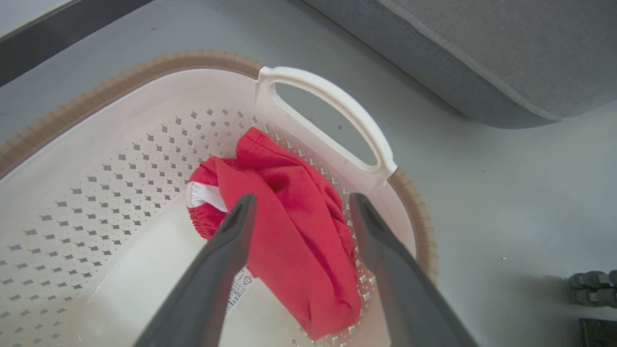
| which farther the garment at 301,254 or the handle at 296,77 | The handle |
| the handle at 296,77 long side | 0.109 metres |
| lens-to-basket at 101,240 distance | 0.200 metres |
